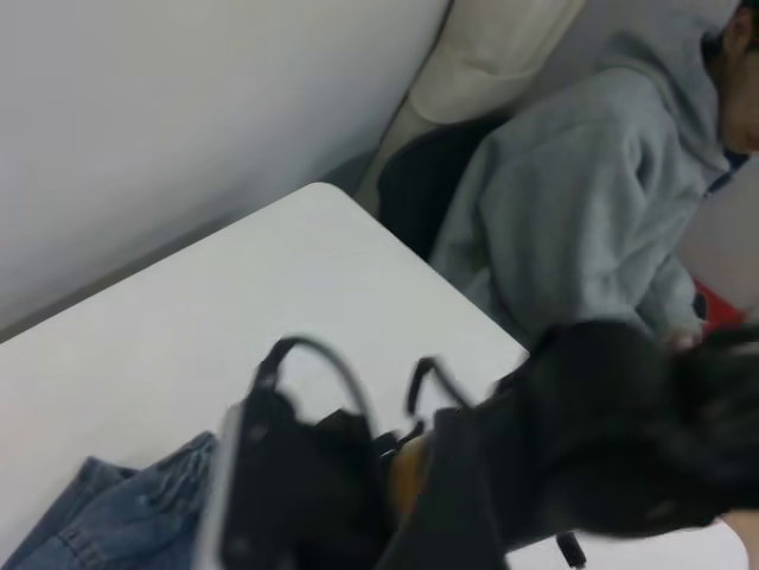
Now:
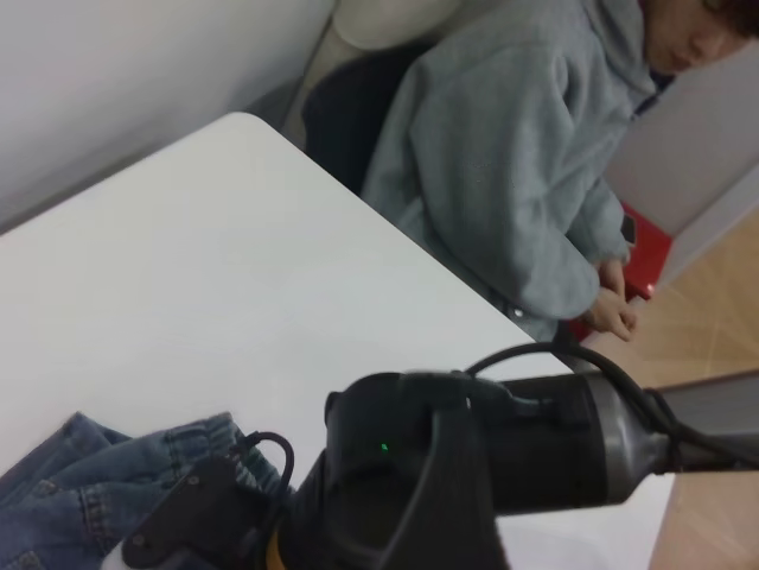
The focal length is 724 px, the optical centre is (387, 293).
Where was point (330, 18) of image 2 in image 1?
[407, 94]
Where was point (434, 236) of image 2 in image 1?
[501, 306]
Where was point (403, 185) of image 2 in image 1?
[471, 255]
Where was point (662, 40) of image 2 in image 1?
[737, 120]
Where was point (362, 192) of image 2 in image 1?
[430, 260]
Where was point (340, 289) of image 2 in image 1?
[408, 355]
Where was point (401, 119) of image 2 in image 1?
[471, 190]
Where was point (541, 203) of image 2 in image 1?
[611, 277]
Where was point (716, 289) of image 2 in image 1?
out of view
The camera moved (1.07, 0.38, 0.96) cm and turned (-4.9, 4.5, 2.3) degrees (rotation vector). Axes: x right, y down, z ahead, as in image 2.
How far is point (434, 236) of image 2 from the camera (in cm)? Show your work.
Match in image 1: (501, 306)
Lens distortion: small
Without the rotation = (501, 306) rotated by (4.9, -4.5, -2.3) degrees = (443, 241)
Shift in x = 443 - 434 = 9 px, too small to triangulate
Estimated depth: about 92.2 cm
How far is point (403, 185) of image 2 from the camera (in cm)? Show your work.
Match in image 1: (471, 255)
Lens distortion: small
Without the rotation = (471, 255) rotated by (4.9, -4.5, -2.3) degrees = (411, 191)
Shift in x = 411 - 403 = 8 px, too small to triangulate
Estimated depth: about 91.6 cm
